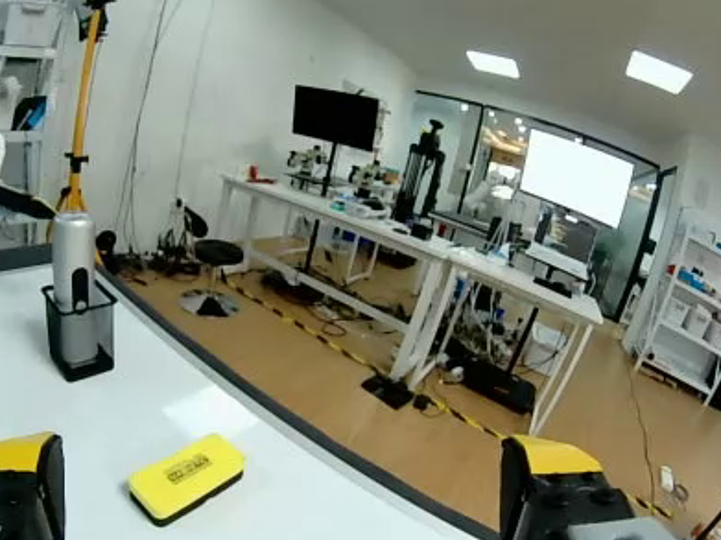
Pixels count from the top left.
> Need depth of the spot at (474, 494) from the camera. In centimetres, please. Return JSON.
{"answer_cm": 135.6}
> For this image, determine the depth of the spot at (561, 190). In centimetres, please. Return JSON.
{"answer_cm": 185.7}
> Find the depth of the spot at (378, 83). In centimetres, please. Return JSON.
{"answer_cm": 474.4}
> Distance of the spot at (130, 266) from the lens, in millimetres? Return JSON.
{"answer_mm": 2381}
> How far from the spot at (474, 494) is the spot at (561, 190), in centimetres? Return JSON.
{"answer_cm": 152.0}
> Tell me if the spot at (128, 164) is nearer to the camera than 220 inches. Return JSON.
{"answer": true}
